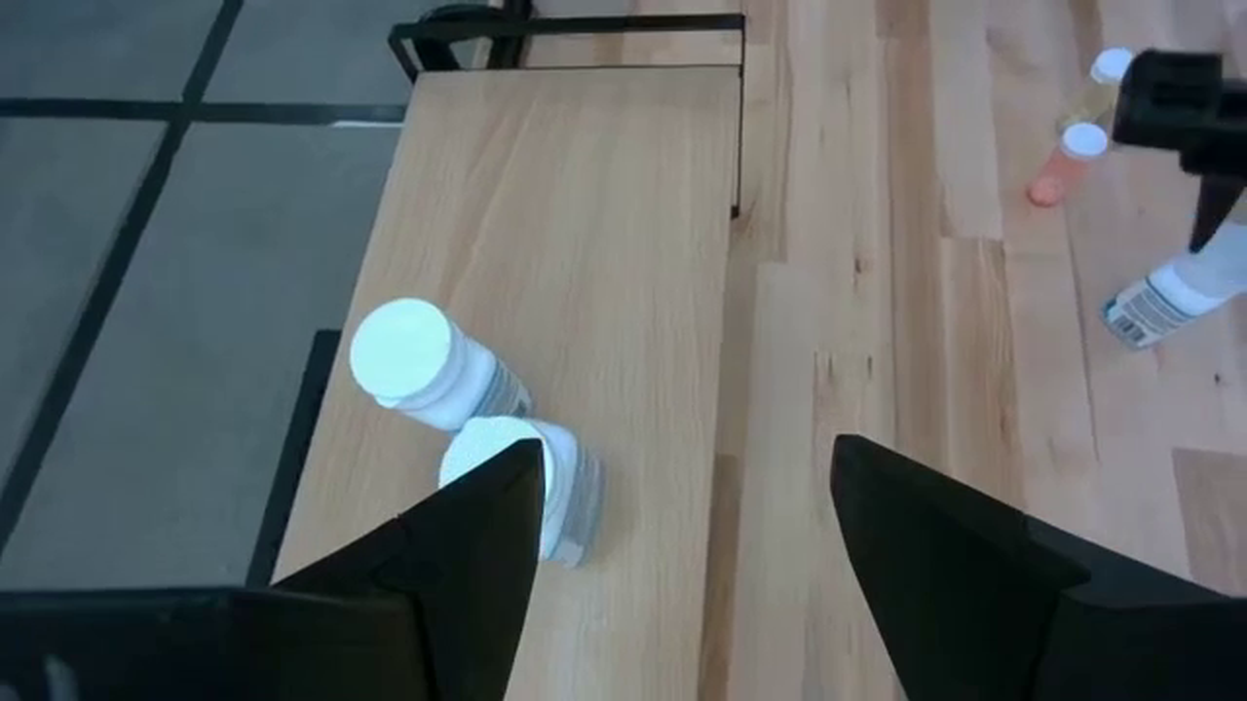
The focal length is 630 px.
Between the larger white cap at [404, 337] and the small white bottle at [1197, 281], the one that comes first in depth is the larger white cap.
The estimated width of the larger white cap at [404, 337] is 38 mm.
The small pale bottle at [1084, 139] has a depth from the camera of 410 mm.
